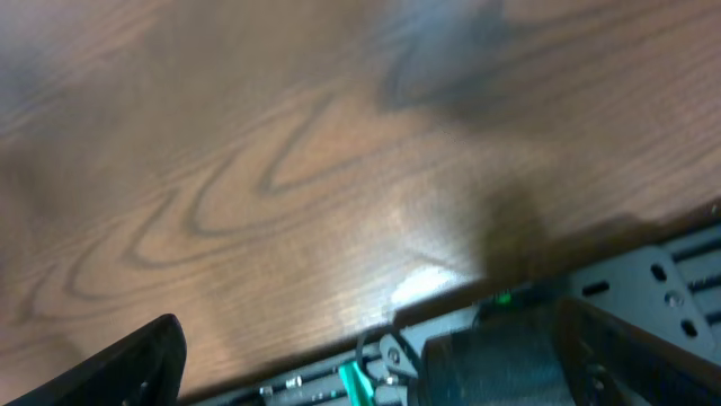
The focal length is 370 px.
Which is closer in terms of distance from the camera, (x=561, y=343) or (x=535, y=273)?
(x=561, y=343)

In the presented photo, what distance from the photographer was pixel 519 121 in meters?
0.270

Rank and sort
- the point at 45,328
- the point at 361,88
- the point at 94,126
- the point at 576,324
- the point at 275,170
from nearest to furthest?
the point at 576,324 < the point at 361,88 < the point at 275,170 < the point at 94,126 < the point at 45,328

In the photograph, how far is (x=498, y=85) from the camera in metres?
0.274

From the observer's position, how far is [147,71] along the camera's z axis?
0.393 metres

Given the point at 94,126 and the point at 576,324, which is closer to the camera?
the point at 576,324

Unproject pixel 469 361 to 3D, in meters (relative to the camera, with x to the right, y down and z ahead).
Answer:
(0.044, 0.063, 0.144)

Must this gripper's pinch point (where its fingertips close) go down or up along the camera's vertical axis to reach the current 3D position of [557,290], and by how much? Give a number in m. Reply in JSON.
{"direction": "down", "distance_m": 0.024}

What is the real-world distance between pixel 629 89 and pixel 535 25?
3.08 inches

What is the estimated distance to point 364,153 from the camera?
1.021 feet

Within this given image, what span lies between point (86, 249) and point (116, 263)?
5.3 cm

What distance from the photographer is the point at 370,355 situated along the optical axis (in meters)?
0.307

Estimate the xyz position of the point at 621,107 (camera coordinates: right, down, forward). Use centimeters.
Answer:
(18.1, -6.4, 24.8)

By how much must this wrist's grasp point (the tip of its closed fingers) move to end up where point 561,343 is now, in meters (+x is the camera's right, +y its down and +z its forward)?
(0.050, -0.001, -0.007)

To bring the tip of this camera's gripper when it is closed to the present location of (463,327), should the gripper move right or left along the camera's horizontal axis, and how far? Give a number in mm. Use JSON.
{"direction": "right", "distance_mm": 76}

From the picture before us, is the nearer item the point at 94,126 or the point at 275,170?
the point at 275,170

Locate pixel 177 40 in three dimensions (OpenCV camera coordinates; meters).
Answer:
(-0.187, -0.168, 0.378)

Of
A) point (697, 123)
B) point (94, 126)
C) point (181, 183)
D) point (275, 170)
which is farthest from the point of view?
point (94, 126)

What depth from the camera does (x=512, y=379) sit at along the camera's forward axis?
0.131 meters

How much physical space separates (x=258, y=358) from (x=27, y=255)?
363mm

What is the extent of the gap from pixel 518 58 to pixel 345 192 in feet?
0.558

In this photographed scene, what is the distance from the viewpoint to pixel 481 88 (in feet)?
0.914

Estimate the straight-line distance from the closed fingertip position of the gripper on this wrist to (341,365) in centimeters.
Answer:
24.4

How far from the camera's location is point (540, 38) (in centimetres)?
26.4

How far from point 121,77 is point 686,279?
1.772 ft

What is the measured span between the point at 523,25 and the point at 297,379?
34.8 cm

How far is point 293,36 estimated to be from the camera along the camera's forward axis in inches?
13.07
